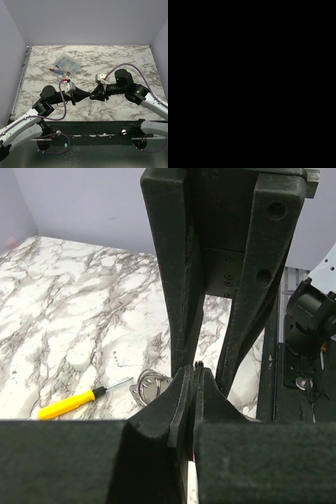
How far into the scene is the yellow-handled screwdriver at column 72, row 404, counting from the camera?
41.9 cm
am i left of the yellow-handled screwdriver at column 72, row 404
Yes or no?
no
